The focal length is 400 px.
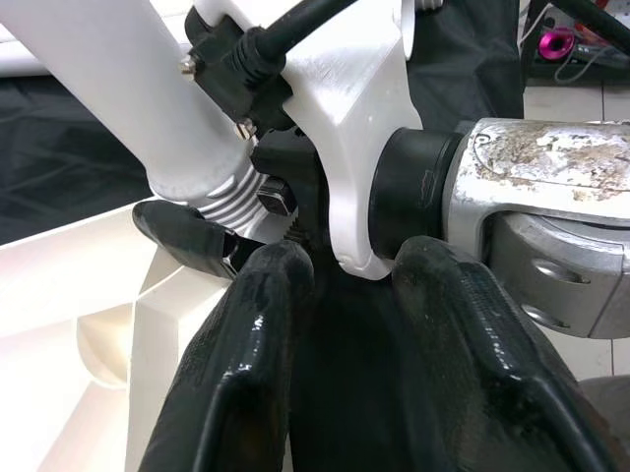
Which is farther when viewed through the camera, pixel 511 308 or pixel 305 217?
pixel 305 217

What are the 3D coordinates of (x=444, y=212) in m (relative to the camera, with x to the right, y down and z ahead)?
(0.033, -0.005, 0.104)

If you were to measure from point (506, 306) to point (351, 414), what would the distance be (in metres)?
0.129

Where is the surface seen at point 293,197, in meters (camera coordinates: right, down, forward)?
(-0.007, -0.011, 0.121)

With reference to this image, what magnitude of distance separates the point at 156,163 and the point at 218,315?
7.4 centimetres

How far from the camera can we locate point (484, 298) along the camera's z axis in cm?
6.7

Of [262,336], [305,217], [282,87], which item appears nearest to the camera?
[262,336]

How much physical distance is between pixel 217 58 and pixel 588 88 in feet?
3.724

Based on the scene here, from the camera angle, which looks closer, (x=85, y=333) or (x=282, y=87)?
(x=282, y=87)

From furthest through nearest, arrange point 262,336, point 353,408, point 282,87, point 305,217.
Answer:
point 353,408, point 305,217, point 282,87, point 262,336

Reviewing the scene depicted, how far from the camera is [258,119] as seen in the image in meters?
0.094

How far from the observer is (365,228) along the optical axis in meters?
0.115

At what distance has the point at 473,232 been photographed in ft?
0.333

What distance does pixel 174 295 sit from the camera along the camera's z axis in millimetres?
174

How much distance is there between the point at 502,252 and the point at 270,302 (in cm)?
6.7

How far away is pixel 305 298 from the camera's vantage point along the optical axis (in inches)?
4.12

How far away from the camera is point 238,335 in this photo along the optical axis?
6.2 centimetres

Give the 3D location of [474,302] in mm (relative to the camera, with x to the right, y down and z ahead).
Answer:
(26, 12, 66)

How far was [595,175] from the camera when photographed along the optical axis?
91mm

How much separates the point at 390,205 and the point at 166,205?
0.263 feet

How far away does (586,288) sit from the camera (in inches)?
3.64

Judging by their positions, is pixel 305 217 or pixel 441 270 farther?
pixel 305 217

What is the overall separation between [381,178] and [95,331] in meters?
0.154
